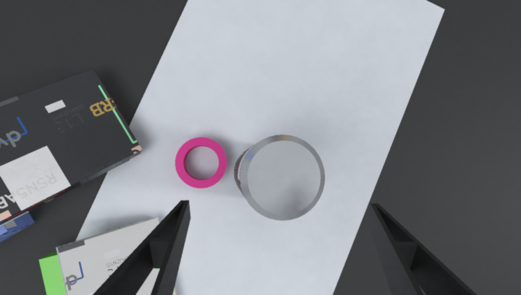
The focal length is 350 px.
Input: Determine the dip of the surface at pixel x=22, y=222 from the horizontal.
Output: 90°
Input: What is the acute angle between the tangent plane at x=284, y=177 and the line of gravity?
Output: 90°
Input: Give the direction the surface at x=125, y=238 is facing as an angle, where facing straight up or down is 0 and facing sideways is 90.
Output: 30°
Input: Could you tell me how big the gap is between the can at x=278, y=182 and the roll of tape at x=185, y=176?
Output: 0.8cm
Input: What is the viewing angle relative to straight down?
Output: 7°
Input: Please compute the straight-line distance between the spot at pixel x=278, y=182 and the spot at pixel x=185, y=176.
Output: 13.3cm
